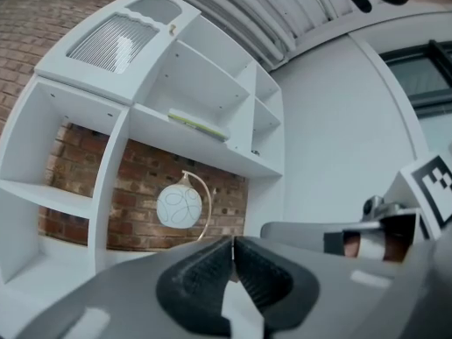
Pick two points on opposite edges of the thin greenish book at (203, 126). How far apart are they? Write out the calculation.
Real size ~ 18.1 cm
Endpoints: (168, 111), (228, 137)
Size in the image = sqrt((228 - 168)**2 + (137 - 111)**2) = 65 px
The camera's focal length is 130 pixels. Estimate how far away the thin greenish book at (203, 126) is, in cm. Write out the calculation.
Depth = focal length * real size / size in the image = 130 * 18.1 / 65 = 36.2 cm
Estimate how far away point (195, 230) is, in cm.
62.5
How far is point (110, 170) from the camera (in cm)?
26.2
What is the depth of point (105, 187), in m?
0.239
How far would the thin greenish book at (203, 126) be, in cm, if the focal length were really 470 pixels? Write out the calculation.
Depth = focal length * real size / size in the image = 470 * 18.1 / 65 = 130.9 cm
